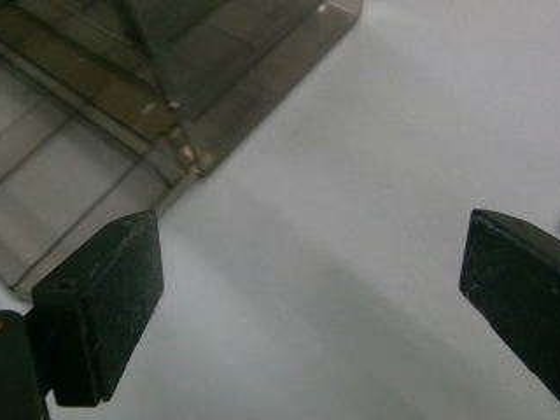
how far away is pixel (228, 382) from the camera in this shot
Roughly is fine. roughly 13 centimetres
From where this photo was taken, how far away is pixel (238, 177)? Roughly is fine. roughly 17 centimetres
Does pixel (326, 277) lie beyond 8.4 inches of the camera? nope
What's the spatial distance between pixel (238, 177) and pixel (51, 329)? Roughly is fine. roughly 12 centimetres
